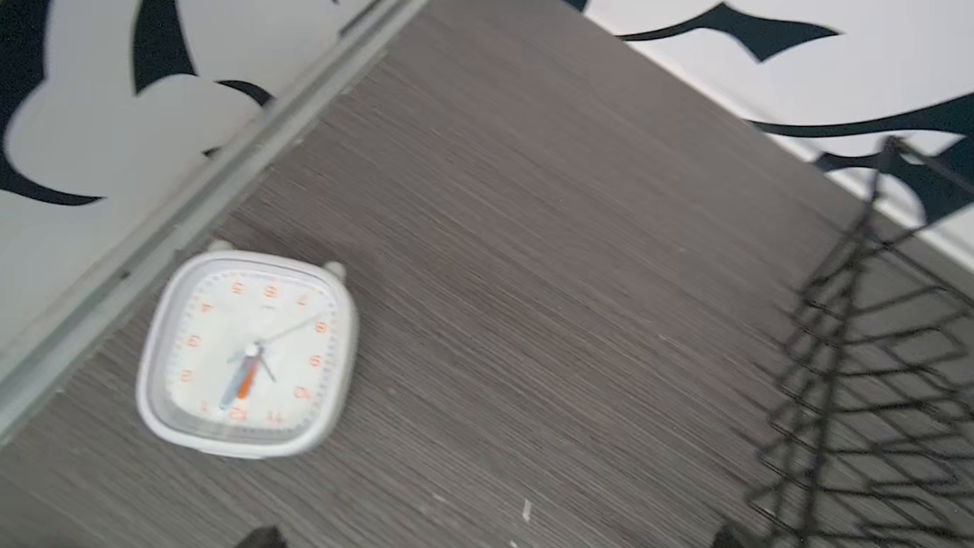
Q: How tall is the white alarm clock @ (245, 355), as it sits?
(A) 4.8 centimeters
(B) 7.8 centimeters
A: (A)
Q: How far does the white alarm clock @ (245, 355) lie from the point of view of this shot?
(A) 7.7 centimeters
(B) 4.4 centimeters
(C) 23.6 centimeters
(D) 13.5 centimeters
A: (C)
